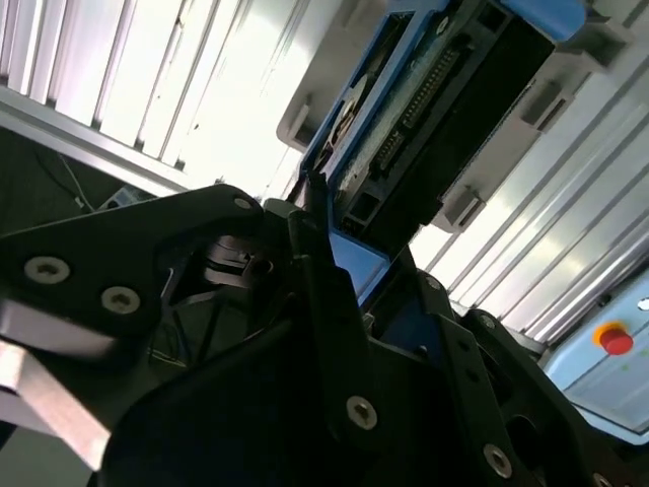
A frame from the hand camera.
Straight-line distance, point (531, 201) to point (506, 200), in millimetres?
27

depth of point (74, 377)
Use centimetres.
6.0

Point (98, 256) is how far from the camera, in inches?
2.8

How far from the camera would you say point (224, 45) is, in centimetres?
33.4

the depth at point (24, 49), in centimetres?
33.1

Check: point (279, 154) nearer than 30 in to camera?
Yes

